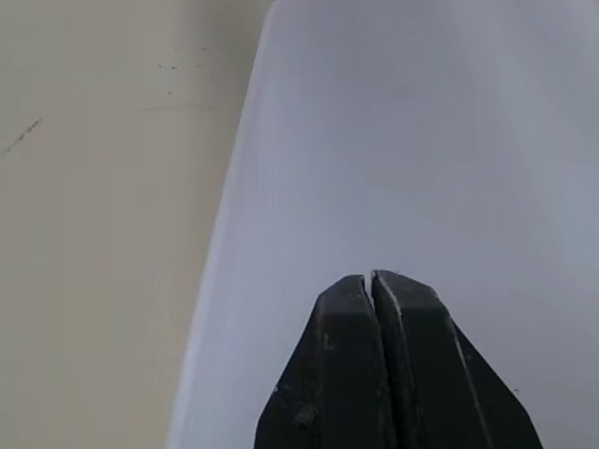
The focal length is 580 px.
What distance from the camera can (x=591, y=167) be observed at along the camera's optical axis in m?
0.124

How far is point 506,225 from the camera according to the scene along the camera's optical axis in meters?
0.109

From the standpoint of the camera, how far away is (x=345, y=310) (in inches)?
3.03

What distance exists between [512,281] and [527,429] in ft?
0.152

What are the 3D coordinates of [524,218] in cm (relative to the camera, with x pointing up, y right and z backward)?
(0.1, 4.4, -11.0)

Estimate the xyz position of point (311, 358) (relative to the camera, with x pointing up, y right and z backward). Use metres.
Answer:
(-0.017, 0.002, -0.071)

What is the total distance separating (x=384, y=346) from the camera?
0.073 meters

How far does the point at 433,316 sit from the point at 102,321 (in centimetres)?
9.3

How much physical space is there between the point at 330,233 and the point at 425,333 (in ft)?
0.145

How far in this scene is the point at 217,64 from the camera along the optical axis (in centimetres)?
18.1

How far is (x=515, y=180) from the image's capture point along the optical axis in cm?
11.5

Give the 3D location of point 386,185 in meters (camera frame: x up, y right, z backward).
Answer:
(0.008, 0.018, -0.116)

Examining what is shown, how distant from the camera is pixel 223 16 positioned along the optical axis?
194 mm

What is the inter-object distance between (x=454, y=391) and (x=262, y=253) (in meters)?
0.065

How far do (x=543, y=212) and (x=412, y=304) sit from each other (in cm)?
5.2

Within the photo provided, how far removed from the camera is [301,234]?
0.114 metres

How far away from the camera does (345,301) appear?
0.262 ft
